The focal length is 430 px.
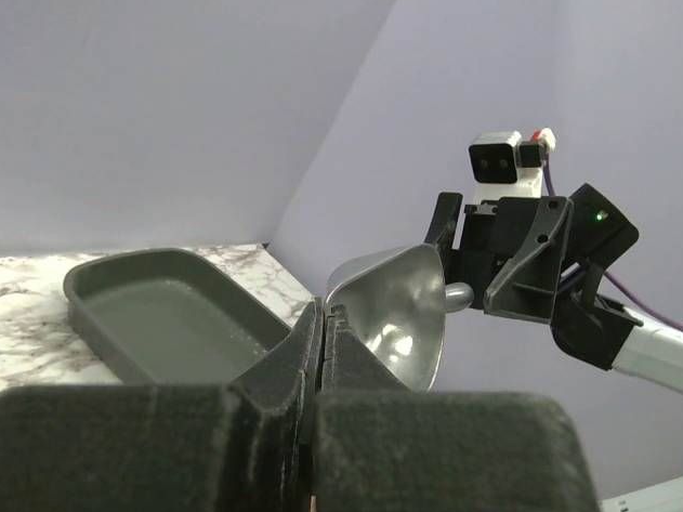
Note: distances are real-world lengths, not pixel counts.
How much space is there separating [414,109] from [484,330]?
470mm

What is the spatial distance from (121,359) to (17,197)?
0.282 metres

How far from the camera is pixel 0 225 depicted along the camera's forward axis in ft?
1.928

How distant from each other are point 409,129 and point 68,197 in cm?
63.0

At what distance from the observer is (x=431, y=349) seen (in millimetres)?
234

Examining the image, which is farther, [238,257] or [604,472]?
[238,257]

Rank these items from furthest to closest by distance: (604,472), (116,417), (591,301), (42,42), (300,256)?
1. (300,256)
2. (604,472)
3. (42,42)
4. (591,301)
5. (116,417)

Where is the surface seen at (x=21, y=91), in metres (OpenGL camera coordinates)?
(-0.384, 0.197, -0.510)

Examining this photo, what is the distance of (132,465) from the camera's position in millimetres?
30

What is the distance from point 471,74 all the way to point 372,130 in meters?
0.228

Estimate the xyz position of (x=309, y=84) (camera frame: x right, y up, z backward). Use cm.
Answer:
(-6.5, 34.1, -84.9)

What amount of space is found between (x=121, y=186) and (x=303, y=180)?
1.443ft

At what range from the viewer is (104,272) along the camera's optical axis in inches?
24.36

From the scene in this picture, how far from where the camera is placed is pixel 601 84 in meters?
0.704

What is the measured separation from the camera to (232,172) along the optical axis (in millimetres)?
847

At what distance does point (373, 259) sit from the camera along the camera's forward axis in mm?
207

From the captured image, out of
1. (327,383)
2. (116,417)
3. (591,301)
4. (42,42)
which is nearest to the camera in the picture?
(116,417)

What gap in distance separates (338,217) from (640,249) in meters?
0.591

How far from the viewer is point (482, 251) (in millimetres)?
371

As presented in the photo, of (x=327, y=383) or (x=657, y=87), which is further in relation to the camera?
(x=657, y=87)

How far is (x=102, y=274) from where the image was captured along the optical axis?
61.6 cm

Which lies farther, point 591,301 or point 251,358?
point 251,358

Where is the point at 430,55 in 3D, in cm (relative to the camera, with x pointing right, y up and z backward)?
(17.8, 40.2, -84.9)
